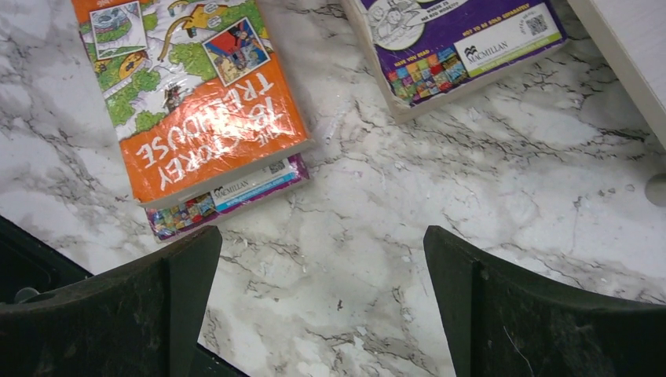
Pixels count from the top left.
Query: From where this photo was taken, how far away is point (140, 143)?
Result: I'd say 9.6 in.
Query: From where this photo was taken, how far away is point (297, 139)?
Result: I'd say 9.3 in.
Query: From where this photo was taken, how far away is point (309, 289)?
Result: I'd say 11.0 in.
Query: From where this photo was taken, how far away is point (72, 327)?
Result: I'd say 2.5 in.
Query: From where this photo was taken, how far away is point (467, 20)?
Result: I'd say 9.5 in.
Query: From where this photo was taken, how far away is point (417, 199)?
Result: I'd say 10.5 in.
